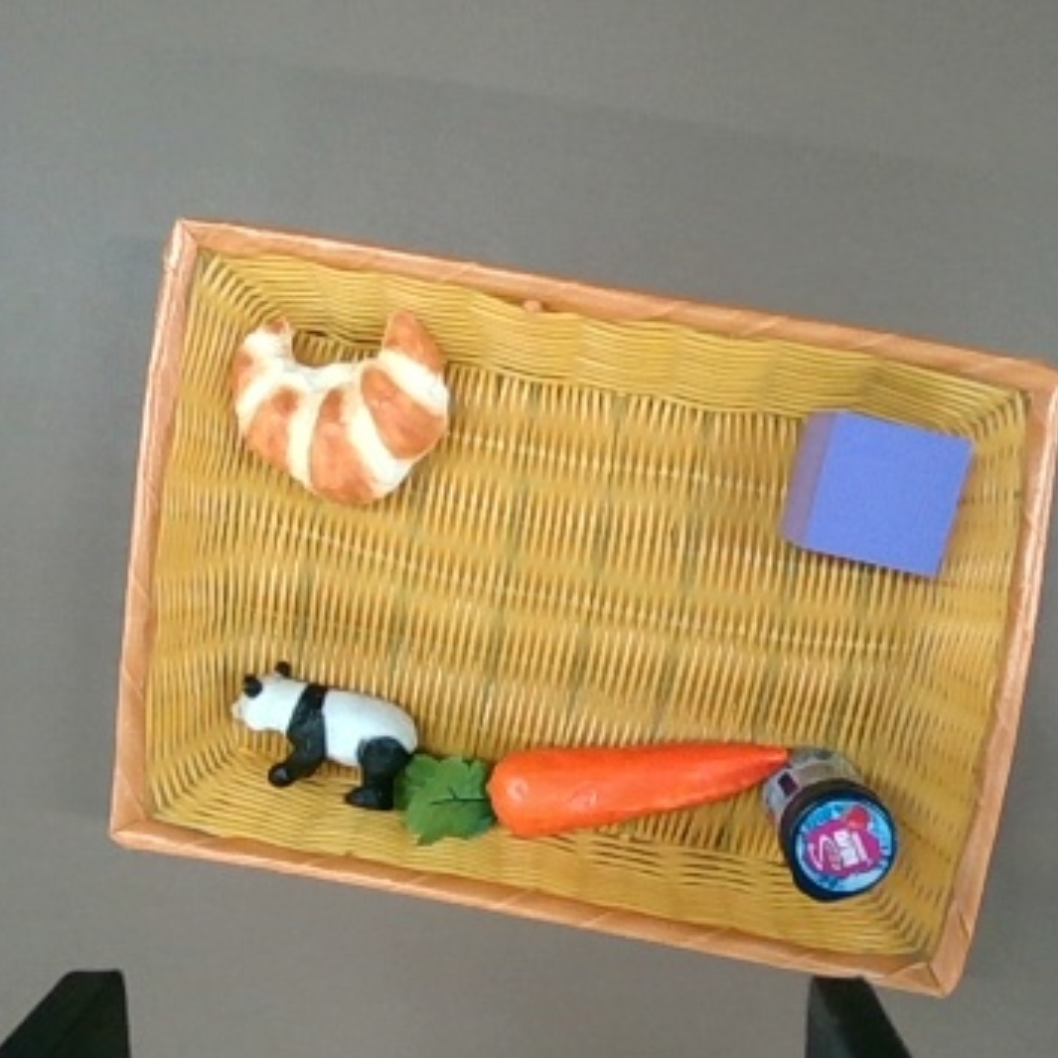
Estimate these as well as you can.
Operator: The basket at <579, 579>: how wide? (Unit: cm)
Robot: 27.8 cm
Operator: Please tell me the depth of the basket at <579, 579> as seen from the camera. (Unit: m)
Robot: 0.568 m
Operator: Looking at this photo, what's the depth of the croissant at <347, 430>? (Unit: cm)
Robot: 51.9 cm
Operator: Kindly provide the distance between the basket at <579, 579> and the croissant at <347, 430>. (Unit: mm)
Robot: 134 mm
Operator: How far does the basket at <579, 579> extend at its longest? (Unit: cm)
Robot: 40.1 cm
